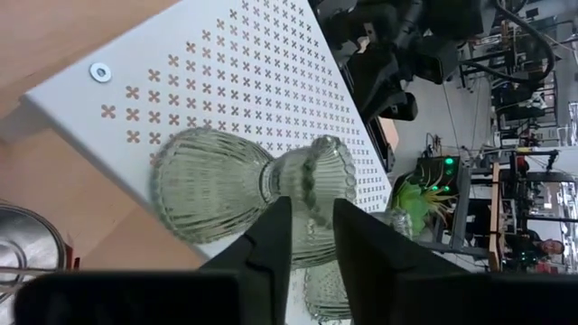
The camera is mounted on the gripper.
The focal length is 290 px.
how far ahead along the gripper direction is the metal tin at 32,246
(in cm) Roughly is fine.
Looks like 4 centimetres.
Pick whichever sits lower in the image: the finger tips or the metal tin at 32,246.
The metal tin at 32,246 is lower in the image.
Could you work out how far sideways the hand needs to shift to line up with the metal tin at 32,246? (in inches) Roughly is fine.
6 inches left.
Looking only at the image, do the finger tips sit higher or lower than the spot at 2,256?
The finger tips are higher in the image.
